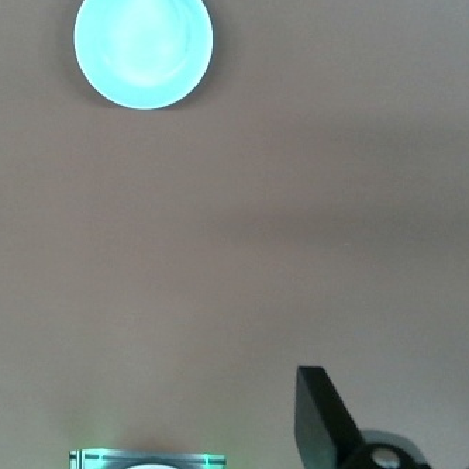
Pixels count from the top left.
[INFO] in-hand camera vertical offset from the gripper axis to the blue bowl seen at <142, 37> (centimetres): up: 15.1
[INFO] gripper advance to level with the blue bowl seen at <142, 37> (centimetres): 36.3
